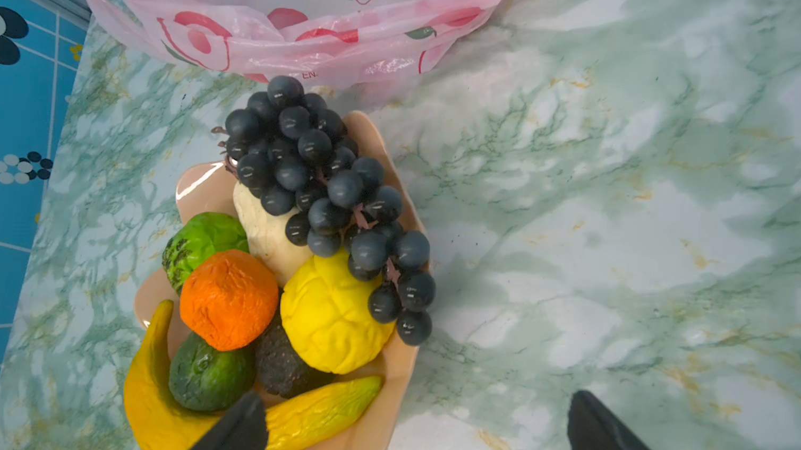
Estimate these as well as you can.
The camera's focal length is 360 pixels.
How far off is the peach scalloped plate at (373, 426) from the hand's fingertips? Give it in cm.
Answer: It measures 11.4 cm.
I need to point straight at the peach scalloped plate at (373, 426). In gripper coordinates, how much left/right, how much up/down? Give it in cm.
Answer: Move 1.9 cm to the left and 9.5 cm down.
